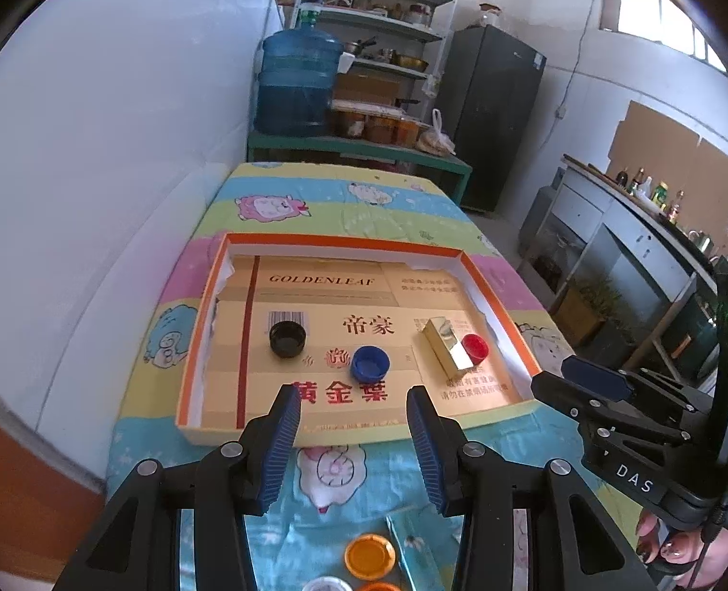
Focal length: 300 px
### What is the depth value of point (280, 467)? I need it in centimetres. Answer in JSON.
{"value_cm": 8.1}

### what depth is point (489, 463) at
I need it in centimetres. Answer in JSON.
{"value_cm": 6.7}

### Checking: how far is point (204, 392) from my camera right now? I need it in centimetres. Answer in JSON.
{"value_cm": 19.3}

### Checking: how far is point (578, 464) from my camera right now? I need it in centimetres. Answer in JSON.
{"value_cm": 20.0}

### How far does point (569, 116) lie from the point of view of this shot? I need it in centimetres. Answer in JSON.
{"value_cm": 147.7}

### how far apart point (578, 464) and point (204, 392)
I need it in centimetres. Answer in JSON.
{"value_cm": 34.8}

